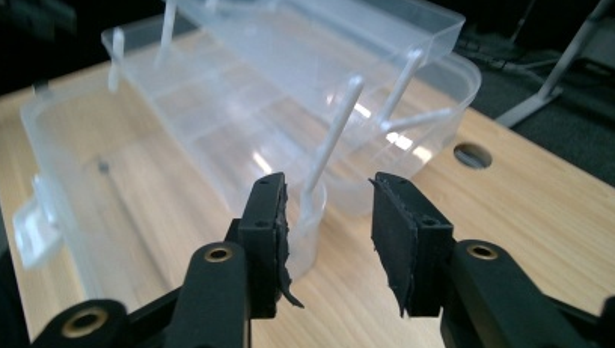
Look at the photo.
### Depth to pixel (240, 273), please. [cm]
6.2

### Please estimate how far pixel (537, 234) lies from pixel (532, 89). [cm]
160.0

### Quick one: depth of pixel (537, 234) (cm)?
36.3

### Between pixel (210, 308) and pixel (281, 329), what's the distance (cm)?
27.1

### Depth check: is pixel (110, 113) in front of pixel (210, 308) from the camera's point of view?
No

